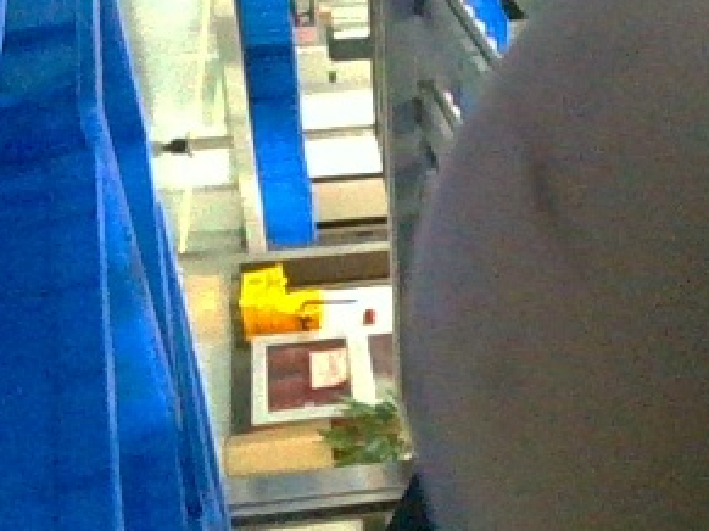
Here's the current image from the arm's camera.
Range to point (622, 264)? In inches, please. about 2.3 inches
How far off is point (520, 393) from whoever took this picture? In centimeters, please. about 6.4 centimeters
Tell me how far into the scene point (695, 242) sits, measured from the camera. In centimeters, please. about 5.5 centimeters
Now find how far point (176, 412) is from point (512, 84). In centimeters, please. about 79.6 centimeters
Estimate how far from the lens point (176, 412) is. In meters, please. about 0.839 meters
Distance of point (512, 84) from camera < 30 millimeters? no
